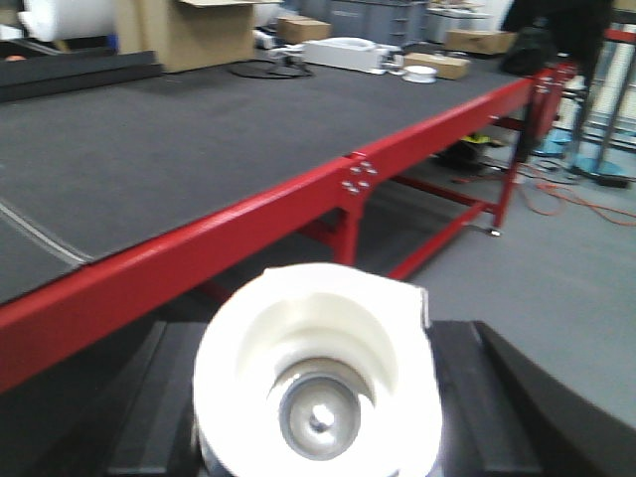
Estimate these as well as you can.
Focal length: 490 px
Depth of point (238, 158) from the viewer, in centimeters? Roughly 106.0 centimeters.
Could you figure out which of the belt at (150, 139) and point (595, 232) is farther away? My answer is point (595, 232).
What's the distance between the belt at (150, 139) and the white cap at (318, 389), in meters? Somewhere around 1.124 meters.
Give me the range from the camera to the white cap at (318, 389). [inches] Roughly 4.4 inches.
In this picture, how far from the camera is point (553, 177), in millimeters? Estimated at 2864 millimeters.
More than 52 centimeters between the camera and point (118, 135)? yes
